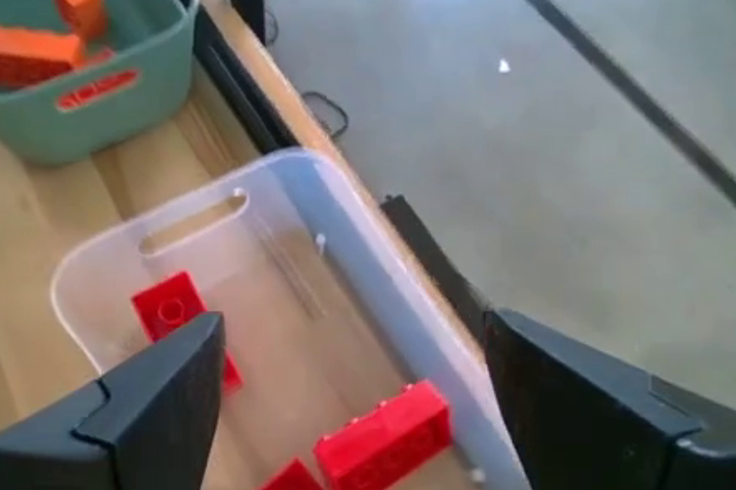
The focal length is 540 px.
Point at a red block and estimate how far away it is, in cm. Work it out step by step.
Position in the image: (390, 439)
Opposite edges: (326, 480), (446, 409)
Size in pixels = sqrt((446 - 326)^2 + (480 - 409)^2) = 139 px
Actual size ≈ 6.4 cm
Depth = focal length * actual size / size in pixels = 540 * 6.4 / 139 = 24.9 cm
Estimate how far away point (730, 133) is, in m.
1.506
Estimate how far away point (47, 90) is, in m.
0.267
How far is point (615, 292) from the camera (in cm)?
125.4
